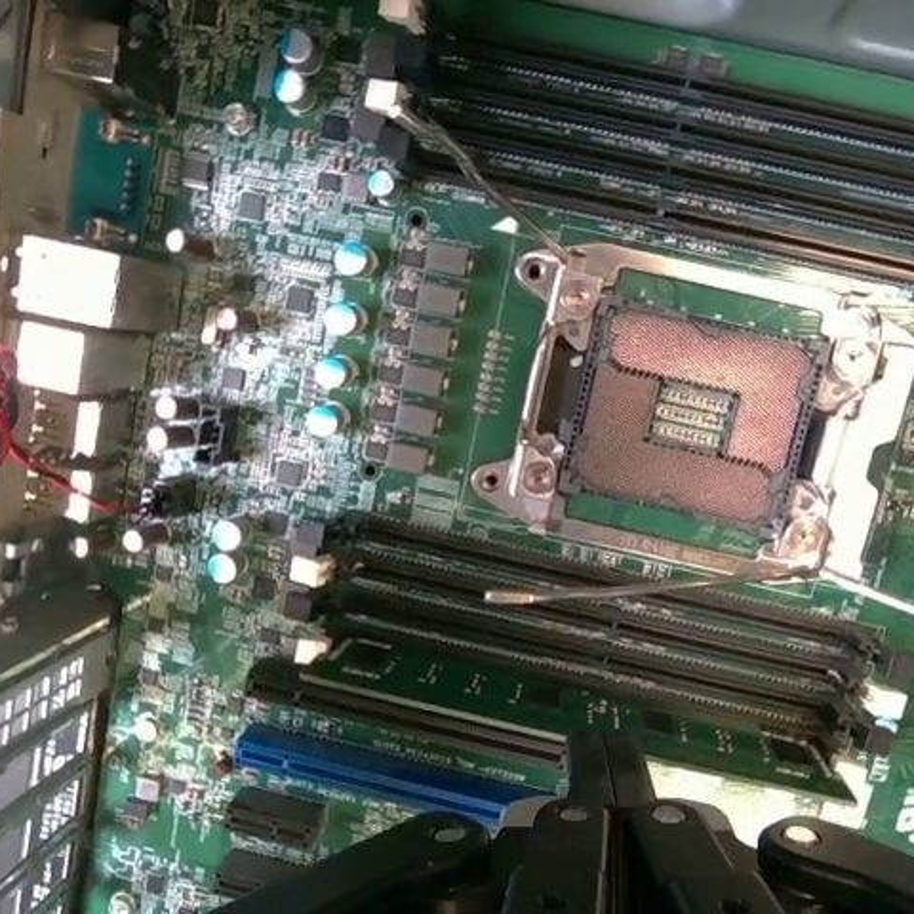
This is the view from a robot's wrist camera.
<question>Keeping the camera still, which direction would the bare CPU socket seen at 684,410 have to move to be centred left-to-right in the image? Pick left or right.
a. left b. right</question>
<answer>a</answer>
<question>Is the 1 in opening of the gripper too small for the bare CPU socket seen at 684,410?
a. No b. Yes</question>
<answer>b</answer>
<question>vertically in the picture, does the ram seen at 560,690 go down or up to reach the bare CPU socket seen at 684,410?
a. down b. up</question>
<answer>b</answer>
